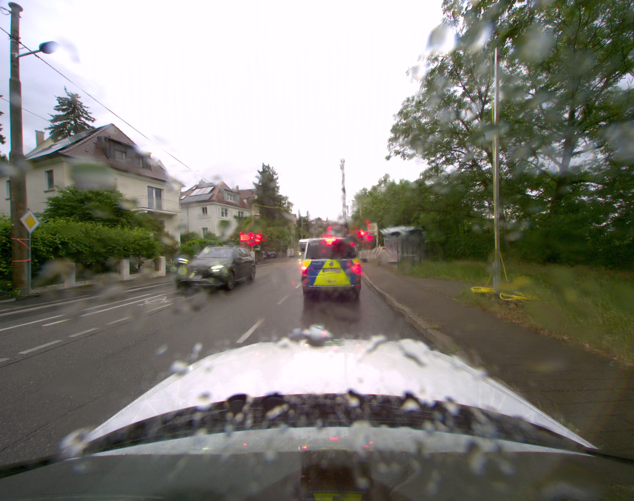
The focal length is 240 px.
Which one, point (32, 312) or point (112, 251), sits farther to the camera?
point (112, 251)

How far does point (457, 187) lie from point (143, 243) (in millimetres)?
16260

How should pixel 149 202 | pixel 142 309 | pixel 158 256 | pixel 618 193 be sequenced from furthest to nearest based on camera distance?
pixel 149 202 → pixel 158 256 → pixel 618 193 → pixel 142 309

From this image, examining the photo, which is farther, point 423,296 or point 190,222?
point 190,222

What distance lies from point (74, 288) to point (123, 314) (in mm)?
6254

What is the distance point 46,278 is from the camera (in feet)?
30.0

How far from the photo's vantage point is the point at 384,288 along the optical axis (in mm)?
8757

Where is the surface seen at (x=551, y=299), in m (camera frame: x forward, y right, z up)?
(4.41, 4.28, -0.93)

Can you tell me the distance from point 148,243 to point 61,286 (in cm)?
454

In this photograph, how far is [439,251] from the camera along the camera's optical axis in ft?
63.9

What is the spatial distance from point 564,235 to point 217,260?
14.6m

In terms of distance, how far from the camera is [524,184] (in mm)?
11818

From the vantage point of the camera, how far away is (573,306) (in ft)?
13.3

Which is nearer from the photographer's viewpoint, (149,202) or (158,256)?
(158,256)

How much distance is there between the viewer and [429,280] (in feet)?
33.5

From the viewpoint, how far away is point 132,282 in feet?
38.2

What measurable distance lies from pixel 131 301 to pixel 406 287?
9121mm

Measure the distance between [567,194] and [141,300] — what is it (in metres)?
19.9

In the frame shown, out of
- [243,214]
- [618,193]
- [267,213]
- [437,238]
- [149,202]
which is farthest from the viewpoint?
[267,213]

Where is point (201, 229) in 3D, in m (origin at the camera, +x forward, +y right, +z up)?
(35.15, -17.76, 2.81)

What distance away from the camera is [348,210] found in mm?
57941

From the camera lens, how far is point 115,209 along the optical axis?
1450 cm

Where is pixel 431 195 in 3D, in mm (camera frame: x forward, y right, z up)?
(13892, 6448, 3079)
